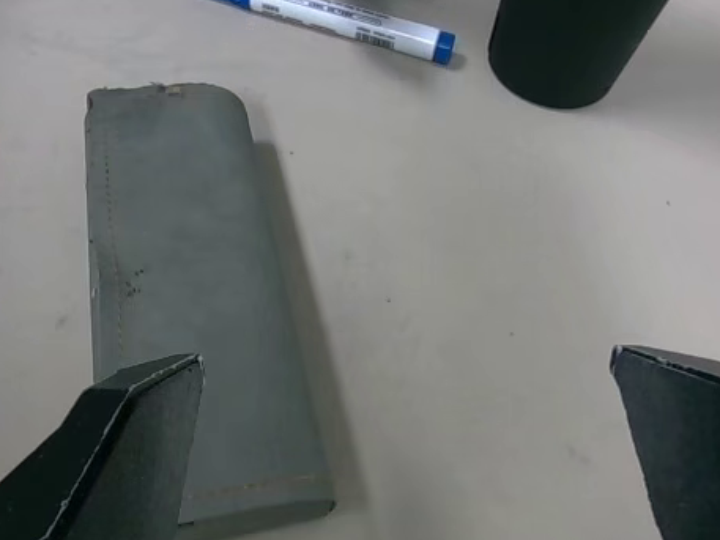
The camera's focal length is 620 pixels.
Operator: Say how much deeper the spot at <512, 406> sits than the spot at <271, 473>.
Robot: 1.3 inches
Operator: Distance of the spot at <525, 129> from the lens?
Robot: 8.8 inches
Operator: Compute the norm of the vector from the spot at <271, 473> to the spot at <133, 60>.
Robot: 6.3 inches
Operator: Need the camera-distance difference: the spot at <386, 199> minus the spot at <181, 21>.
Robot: -1.4 inches
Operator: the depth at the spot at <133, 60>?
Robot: 8.7 inches
